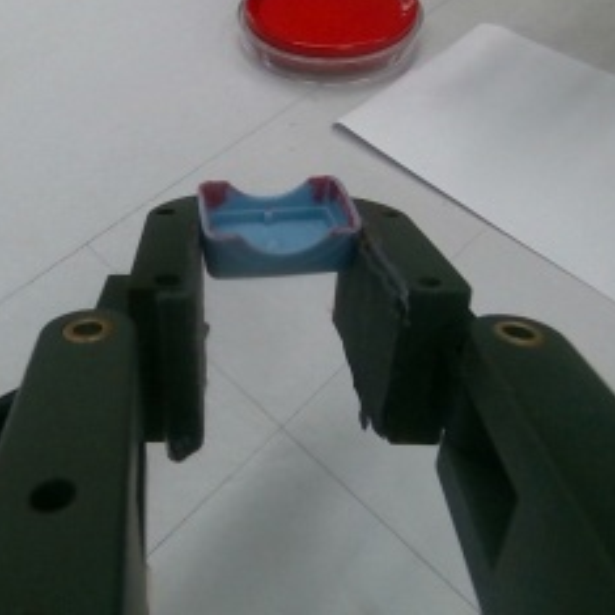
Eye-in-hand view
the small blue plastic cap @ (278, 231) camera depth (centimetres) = 9
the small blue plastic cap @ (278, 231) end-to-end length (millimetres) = 24
